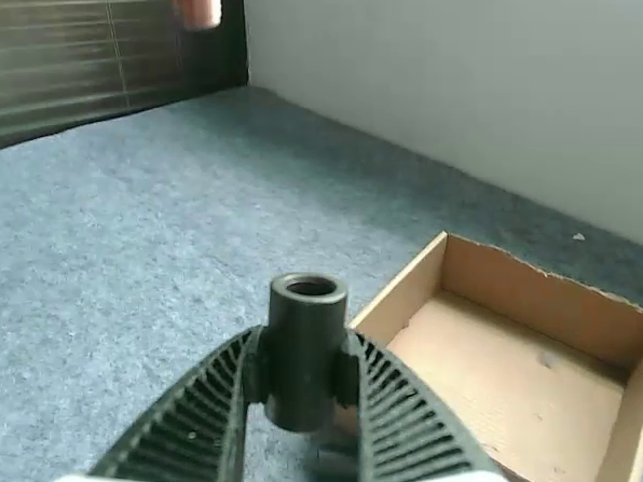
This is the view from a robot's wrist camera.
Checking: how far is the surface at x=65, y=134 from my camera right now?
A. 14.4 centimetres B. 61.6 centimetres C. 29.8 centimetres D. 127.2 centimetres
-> B
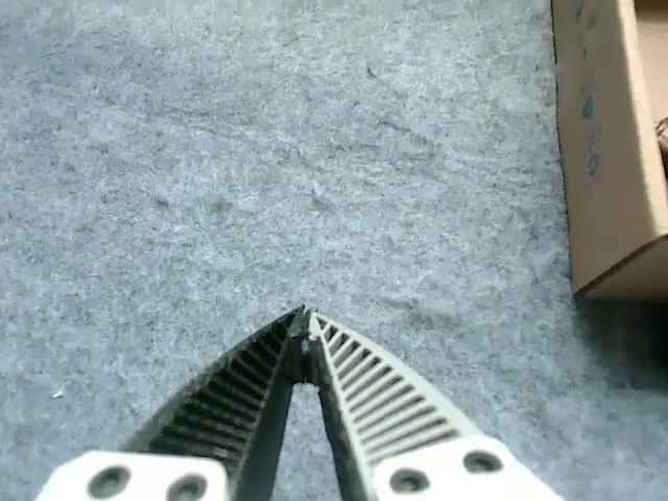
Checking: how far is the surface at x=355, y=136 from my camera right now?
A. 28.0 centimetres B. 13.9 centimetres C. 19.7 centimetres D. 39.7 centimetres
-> C
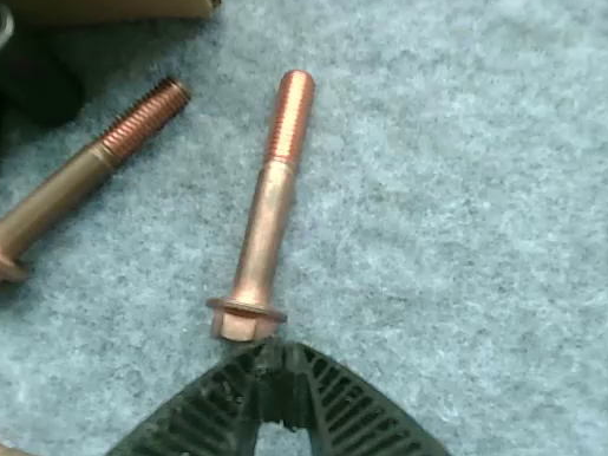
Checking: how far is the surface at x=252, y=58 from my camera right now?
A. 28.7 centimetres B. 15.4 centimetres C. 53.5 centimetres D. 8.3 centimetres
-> B
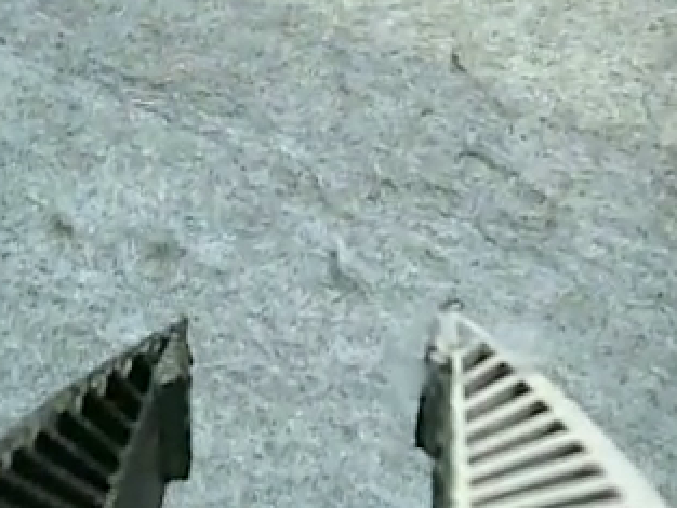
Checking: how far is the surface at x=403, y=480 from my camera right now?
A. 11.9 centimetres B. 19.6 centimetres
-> B
